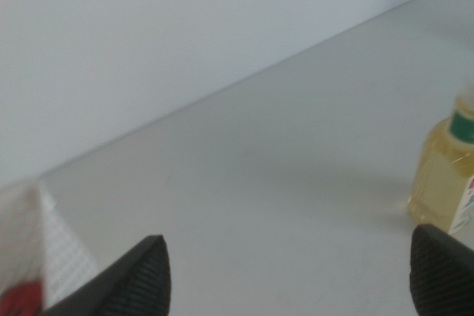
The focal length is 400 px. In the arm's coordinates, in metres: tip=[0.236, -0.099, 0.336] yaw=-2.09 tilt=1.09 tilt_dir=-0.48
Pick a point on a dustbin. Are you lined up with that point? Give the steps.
Dustbin: at (32, 246)
Where the gripper would land, going straight down: below the picture
Gap right in the picture ≈ -0.306 m
Gap up in the picture ≈ 0.171 m
Picture right, in the arm's axes = (cos(yaw), sin(yaw)) = (cos(-2.09), sin(-2.09)) = (-0.496, -0.868)
Picture up, in the arm's axes = (-sin(yaw), cos(yaw)) = (0.868, -0.496)
Move = gap right × picture right + gap up × picture up = -0.306 × (-0.496, -0.868) + 0.171 × (0.868, -0.496) = (0.300, 0.181) m
New position = tip + move = (0.236, -0.099) + (0.300, 0.181) = (0.536, 0.082) m
Length of the move = √(0.300² + 0.181²) = 0.350 m
Lined up (within 0.02 m)? 0.350 ≥ 0.02, so no
